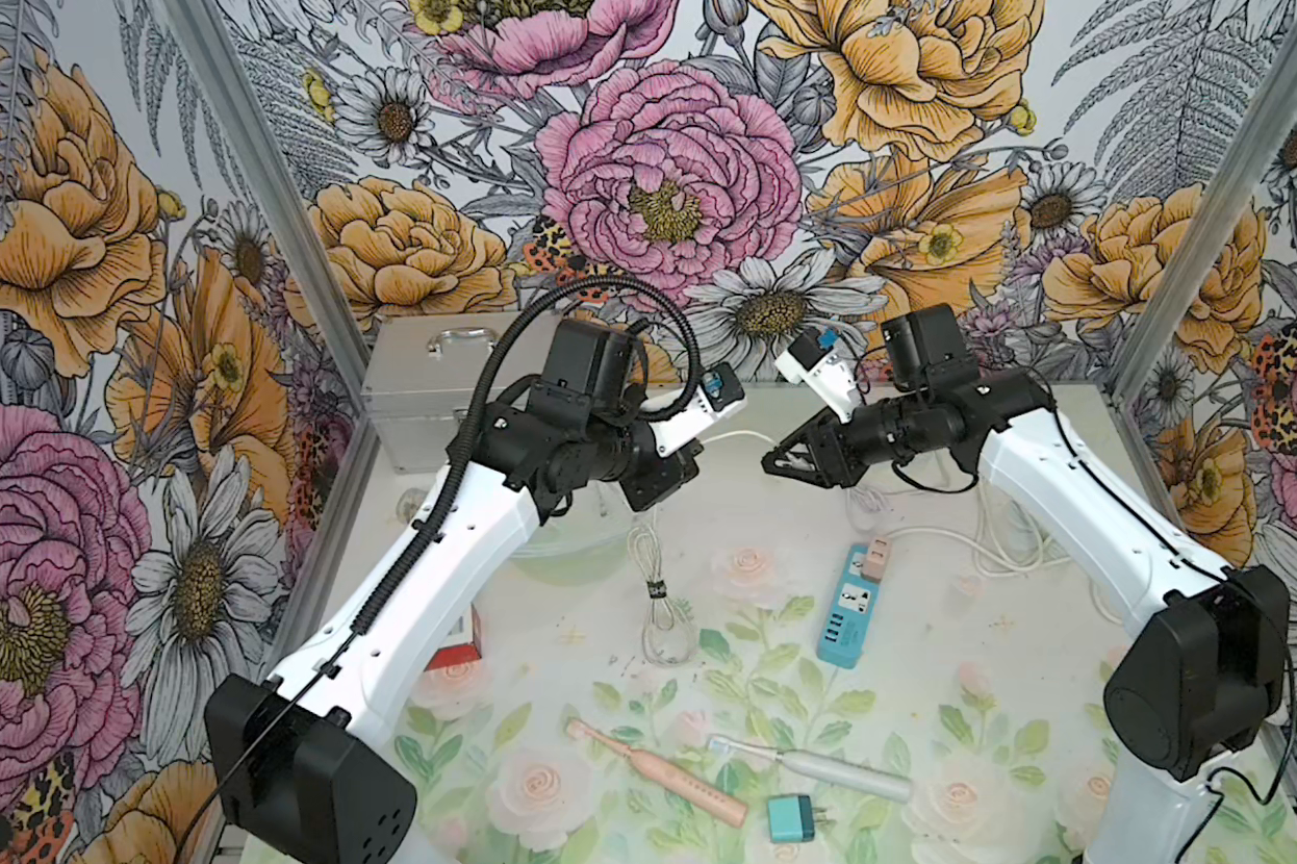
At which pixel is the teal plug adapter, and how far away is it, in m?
(791, 817), 0.813 m
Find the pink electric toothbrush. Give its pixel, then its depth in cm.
(713, 798), 82.6 cm
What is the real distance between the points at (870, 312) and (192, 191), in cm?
86.0
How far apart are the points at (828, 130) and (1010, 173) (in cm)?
24.2
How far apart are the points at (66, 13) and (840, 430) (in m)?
0.768
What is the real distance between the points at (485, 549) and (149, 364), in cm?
52.4
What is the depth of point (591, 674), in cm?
93.7
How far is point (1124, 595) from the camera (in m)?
0.525
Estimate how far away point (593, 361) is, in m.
0.588
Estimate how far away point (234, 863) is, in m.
0.814
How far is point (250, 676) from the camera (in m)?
0.962
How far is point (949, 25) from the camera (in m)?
0.868
